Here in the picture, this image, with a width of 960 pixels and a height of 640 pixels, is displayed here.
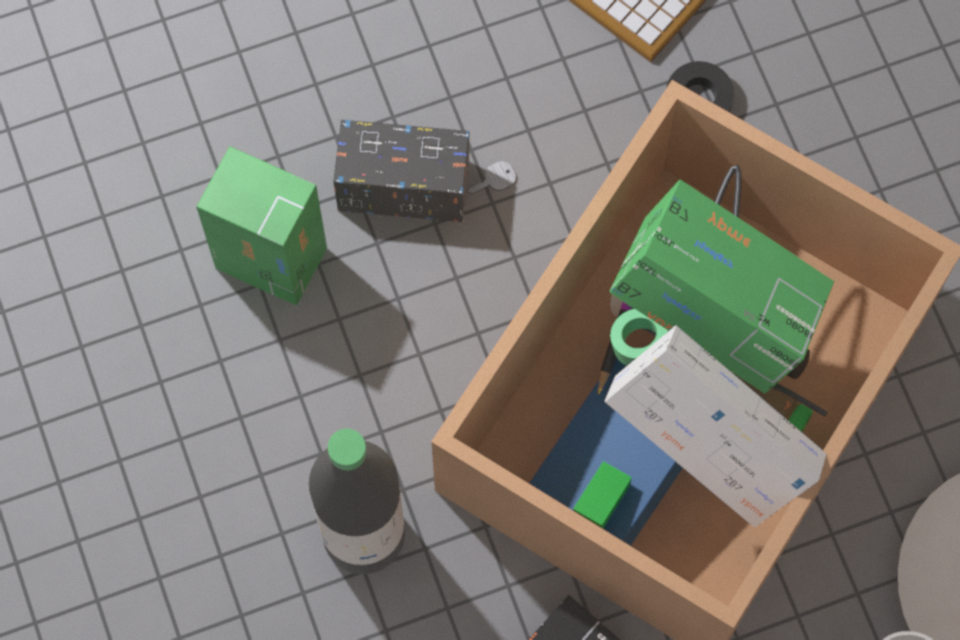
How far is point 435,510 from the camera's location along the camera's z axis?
2.175m

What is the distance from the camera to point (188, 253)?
2.255 m

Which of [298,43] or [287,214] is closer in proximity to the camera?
[287,214]

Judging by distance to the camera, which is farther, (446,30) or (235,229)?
(446,30)

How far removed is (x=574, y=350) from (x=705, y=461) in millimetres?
251

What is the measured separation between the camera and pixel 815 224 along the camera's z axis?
2.184 metres

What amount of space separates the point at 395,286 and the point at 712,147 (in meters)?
0.329

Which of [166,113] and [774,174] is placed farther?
[166,113]

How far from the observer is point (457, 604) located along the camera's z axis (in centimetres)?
214.8

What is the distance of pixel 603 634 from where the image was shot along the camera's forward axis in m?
2.109

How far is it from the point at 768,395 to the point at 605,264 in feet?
0.700

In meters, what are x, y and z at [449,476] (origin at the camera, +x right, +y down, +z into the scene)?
(-0.027, 0.139, 2.095)

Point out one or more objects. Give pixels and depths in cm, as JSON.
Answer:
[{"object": "box", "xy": [716, 427], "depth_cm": 198.8}]

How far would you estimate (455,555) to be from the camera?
7.093ft

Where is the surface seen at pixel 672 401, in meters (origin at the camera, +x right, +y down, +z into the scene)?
(0.162, 0.069, 1.986)

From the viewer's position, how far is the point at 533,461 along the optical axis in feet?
7.175

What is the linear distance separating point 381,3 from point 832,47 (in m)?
0.447

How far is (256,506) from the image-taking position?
2.176 m
